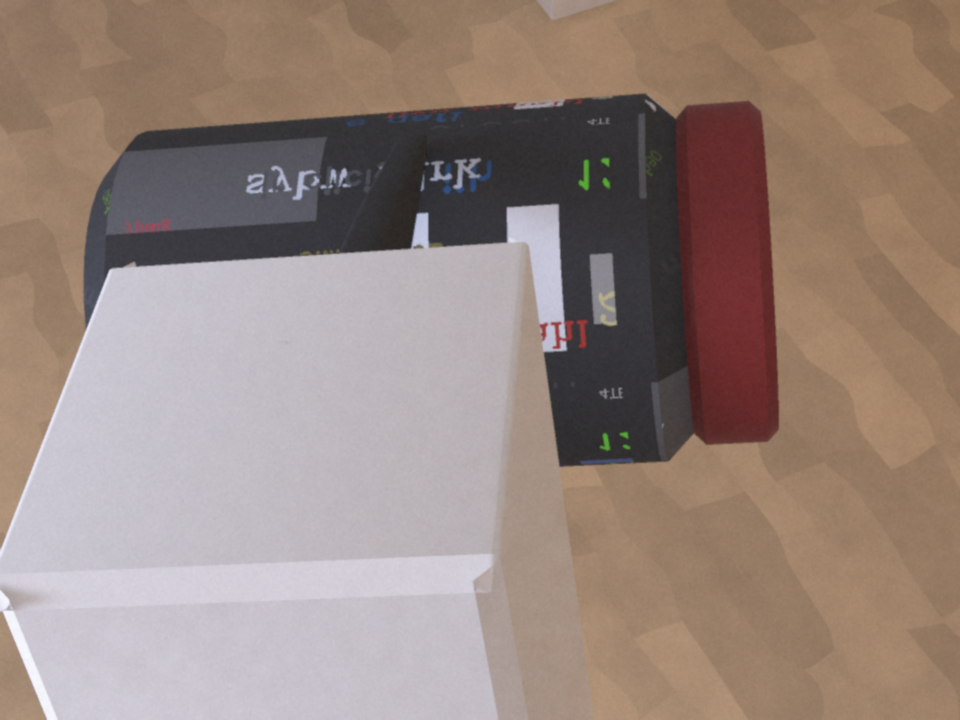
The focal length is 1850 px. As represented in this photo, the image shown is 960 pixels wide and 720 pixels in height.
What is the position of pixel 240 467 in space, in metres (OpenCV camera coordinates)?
(-0.027, 0.012, 0.207)

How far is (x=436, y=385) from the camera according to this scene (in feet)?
0.701

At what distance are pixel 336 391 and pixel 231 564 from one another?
29 mm

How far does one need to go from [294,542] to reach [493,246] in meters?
0.055

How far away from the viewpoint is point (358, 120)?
0.333 metres

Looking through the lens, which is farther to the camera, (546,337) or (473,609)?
(546,337)

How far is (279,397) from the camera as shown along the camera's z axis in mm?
216

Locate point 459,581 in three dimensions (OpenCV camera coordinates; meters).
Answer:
(-0.002, 0.023, 0.191)

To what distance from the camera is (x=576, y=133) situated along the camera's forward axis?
0.317 meters

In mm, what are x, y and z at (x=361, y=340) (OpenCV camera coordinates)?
(-14, -2, 222)

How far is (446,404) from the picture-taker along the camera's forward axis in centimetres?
21.1

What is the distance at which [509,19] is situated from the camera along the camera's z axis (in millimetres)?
2170

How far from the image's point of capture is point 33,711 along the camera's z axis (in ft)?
5.238

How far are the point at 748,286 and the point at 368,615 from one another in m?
0.131

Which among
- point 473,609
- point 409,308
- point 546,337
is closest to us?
point 473,609

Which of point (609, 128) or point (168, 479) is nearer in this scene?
point (168, 479)

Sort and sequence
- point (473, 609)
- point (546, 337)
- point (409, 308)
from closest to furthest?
point (473, 609)
point (409, 308)
point (546, 337)

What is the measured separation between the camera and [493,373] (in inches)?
8.42

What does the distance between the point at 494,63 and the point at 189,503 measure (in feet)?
6.408

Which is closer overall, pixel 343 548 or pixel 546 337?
pixel 343 548

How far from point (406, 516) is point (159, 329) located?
50mm

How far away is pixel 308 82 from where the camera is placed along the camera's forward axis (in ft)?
6.860

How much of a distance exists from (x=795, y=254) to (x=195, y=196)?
5.531ft
